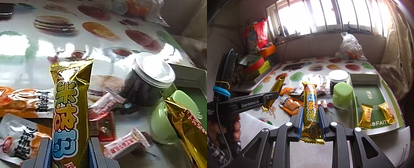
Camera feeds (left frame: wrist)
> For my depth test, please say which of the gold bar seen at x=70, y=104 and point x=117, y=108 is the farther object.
point x=117, y=108
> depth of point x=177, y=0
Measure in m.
0.734
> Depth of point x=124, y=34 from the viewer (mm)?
474
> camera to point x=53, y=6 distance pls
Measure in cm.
48.0
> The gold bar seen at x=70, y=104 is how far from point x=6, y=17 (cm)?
35.9
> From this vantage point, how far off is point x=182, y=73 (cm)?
39.1
